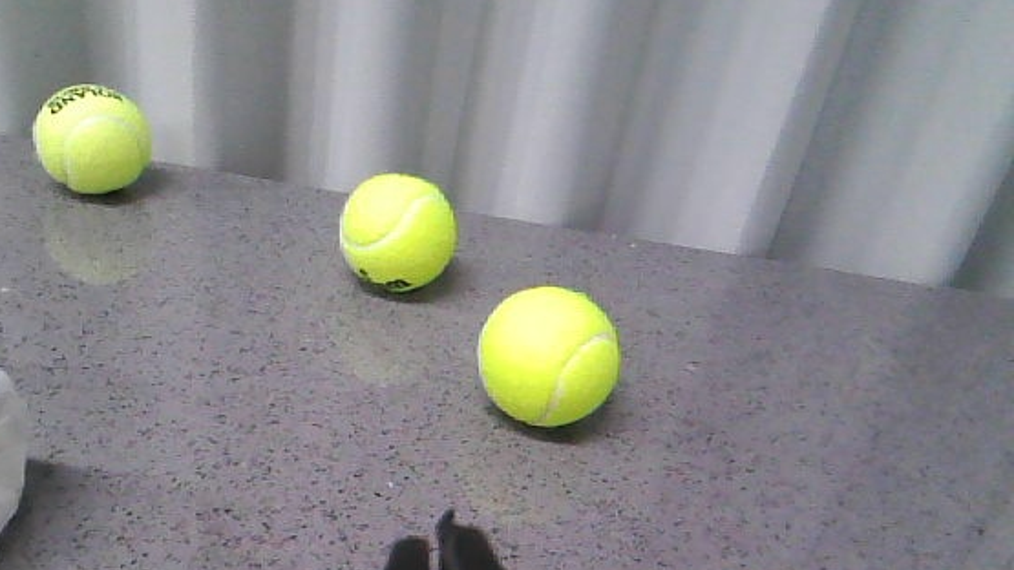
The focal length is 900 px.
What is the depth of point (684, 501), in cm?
40.3
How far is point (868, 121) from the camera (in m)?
0.621
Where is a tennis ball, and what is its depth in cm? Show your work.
Pixel: (90, 132)
Edges: (92, 84), (92, 192)
Span in pixels = 192 − 84 = 108 px
Physical span ≈ 6.5 cm
Distance from the camera = focal length × physical span / span in pixels = 900 × 6.5 / 108 = 54.2 cm
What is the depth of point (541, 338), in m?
0.401
